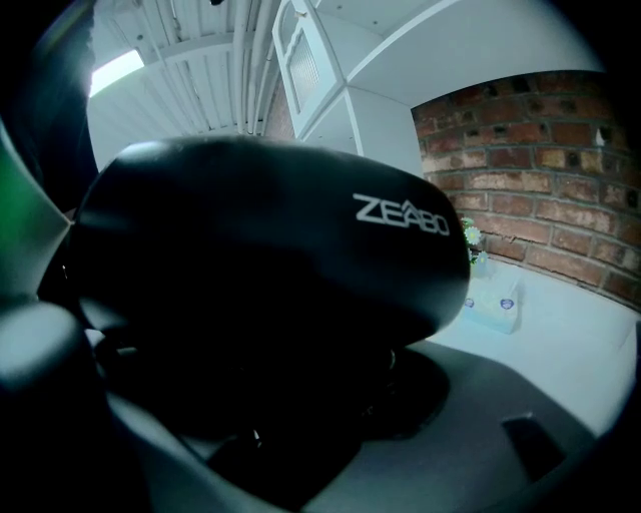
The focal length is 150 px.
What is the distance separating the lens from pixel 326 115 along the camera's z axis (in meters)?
0.312

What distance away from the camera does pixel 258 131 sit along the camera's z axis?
2291 mm

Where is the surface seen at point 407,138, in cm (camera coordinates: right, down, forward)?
(22.6, -29.6, 30.5)

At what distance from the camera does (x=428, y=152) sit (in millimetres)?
372

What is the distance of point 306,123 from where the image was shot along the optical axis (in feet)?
1.206

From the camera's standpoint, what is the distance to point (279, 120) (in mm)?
1375

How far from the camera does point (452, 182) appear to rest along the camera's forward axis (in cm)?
34.4

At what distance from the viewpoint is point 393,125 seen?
0.278 m

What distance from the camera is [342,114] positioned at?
12.44 inches

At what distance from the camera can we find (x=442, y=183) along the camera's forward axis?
0.375 metres

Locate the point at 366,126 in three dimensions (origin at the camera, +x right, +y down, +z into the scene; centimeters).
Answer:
(9.5, -26.0, 25.2)
